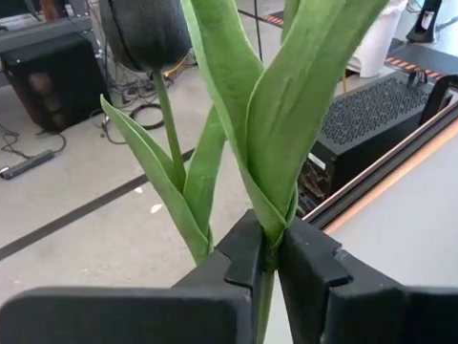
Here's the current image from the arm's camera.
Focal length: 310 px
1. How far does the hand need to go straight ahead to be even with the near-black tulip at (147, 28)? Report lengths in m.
0.044 m along the approach axis.
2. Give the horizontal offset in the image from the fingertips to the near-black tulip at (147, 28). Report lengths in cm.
Should be 4.9 cm left.
